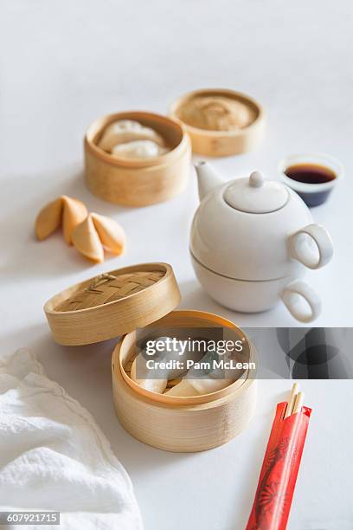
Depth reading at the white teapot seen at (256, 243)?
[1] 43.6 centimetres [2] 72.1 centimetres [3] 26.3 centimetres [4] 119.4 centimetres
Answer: 4
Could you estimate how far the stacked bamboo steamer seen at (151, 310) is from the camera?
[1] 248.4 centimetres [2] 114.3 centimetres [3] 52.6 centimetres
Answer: 2
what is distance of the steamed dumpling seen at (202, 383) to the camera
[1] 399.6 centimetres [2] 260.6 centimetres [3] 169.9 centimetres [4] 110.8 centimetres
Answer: 4
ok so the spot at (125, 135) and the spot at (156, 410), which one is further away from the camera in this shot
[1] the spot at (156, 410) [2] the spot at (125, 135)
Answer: 2
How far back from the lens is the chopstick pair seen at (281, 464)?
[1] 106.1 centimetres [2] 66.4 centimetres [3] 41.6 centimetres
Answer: 1
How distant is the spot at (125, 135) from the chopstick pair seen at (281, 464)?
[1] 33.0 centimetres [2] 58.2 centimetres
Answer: 2
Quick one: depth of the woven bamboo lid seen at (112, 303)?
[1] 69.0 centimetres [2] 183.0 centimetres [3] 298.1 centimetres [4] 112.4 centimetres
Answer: 4
